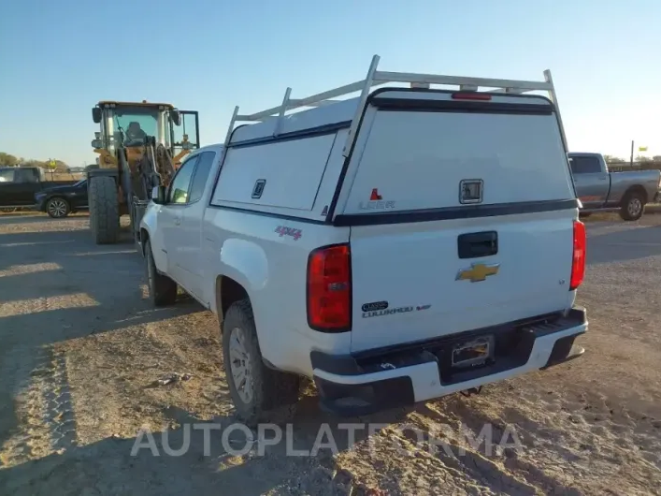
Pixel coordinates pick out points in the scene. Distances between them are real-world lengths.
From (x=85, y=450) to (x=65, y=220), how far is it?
1858 centimetres

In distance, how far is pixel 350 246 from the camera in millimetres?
3034

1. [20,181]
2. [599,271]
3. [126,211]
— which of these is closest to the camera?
[599,271]

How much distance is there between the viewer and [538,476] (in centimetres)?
329

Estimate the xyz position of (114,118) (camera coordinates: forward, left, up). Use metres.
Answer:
(14.03, 5.31, 3.18)

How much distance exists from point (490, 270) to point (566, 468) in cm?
123

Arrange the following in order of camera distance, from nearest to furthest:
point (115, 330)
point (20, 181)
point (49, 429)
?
1. point (49, 429)
2. point (115, 330)
3. point (20, 181)

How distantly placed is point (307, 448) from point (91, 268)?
7.97 m

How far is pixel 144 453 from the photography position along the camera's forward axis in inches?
145

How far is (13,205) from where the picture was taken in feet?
77.5

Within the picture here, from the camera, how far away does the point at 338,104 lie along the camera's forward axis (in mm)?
3387

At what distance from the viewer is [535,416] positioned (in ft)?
13.2

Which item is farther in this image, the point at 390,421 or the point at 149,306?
the point at 149,306

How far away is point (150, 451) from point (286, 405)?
0.93 metres

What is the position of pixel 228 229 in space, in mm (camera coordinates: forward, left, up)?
(4309, 769, 138)

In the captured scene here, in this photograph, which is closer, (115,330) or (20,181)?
(115,330)

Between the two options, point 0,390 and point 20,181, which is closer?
point 0,390

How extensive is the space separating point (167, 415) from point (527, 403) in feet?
8.76

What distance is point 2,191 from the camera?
23242 millimetres

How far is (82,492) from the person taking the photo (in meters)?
3.26

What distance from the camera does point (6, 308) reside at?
7482mm

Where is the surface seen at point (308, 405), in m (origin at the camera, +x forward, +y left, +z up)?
(4.35, 0.17, -1.20)

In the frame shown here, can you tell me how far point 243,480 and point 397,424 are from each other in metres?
1.17
